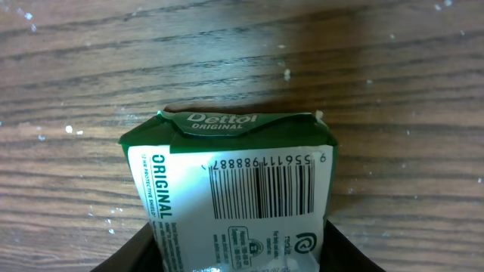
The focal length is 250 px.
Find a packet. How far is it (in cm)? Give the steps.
Position in the image: (232, 172)
Edge pixels: (138, 191), (330, 191)
Apparent size = 330 - 138 = 192 px
Actual size ≈ 5.0 cm
Depth = focal length × actual size / apparent size = 250 × 5.0 / 192 = 6.5 cm
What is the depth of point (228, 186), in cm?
6.2
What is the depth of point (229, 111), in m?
0.083
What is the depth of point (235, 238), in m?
0.067
